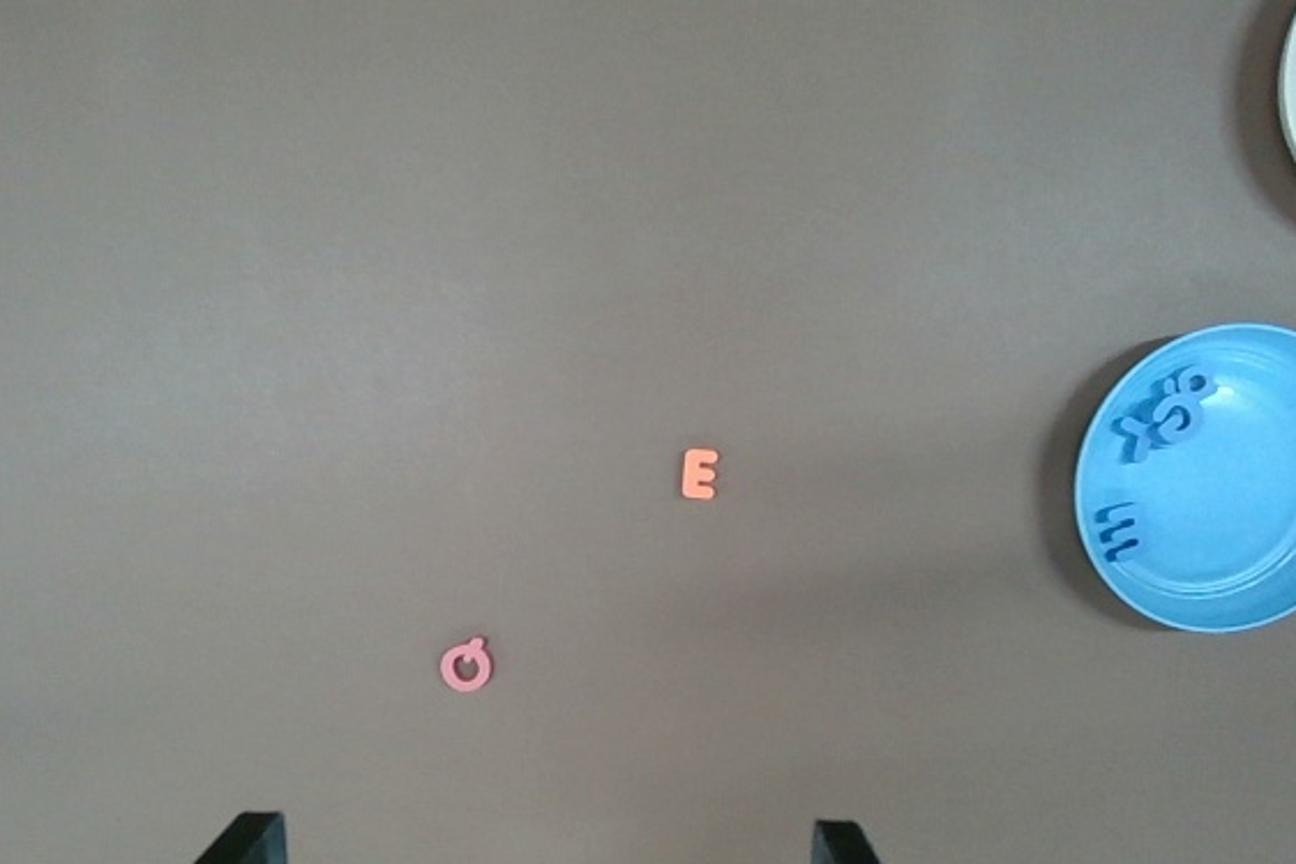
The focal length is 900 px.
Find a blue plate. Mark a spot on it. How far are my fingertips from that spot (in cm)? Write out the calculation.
Where the fingertips would meet: at (550, 863), depth ≈ 16.4 cm
Blue plate: at (1248, 540), depth ≈ 58.7 cm
Ahead = object depth - fingertip depth = 58.7 - 16.4 = 42.3 cm
Right of the fingertips ≈ 43.6 cm
Down from the fingertips ≈ -5.3 cm
Straight-line distance = √(ahead² + right² + down²) = √(42.3² + 43.6² + (-5.3)²) = 61.0 cm
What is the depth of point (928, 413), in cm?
58.3
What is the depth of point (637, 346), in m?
0.58
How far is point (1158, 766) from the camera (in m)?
0.62
